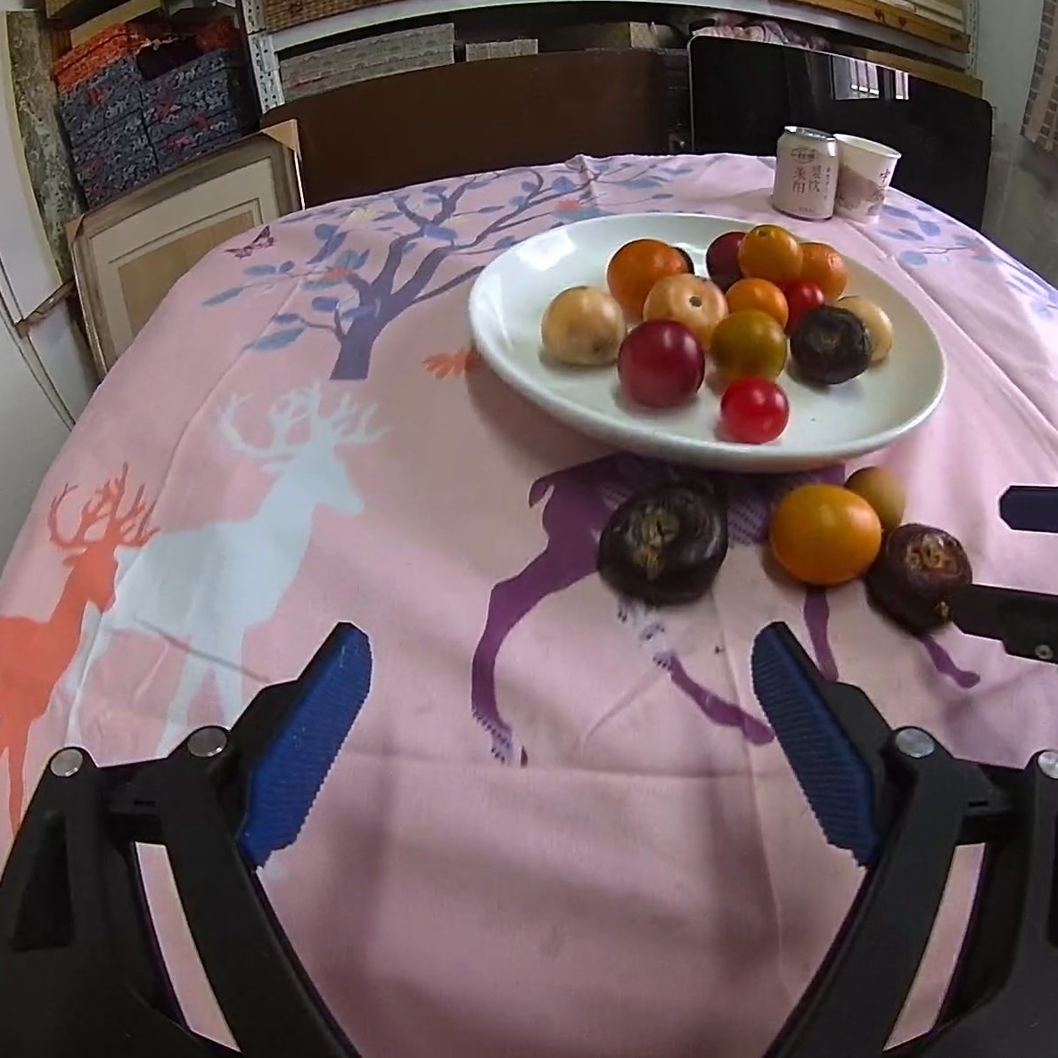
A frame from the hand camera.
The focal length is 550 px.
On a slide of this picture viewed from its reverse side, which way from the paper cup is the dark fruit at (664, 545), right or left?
right

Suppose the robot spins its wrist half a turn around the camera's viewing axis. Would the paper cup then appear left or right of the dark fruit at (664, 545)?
left

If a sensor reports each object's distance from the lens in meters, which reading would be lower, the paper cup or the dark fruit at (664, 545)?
the dark fruit

